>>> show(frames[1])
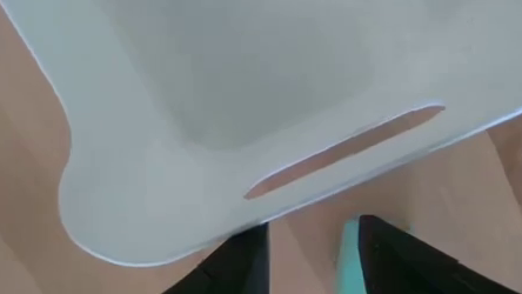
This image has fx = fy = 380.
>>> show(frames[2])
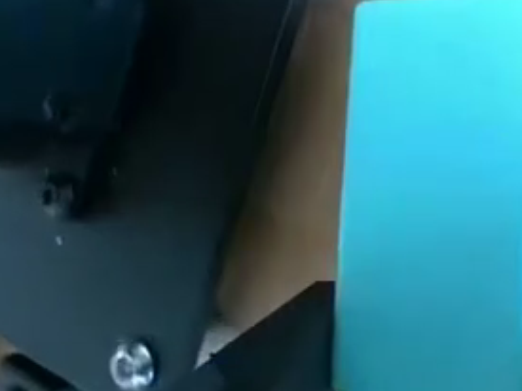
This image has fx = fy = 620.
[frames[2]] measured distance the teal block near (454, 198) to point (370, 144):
0.015 m
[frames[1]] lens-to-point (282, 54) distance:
0.151 m
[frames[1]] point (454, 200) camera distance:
0.158 m
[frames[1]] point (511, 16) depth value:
0.129 m
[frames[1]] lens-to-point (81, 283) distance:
0.210 m
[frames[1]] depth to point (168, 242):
0.105 m
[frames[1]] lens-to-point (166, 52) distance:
0.158 m
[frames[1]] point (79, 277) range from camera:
0.209 m
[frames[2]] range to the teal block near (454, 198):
0.086 m
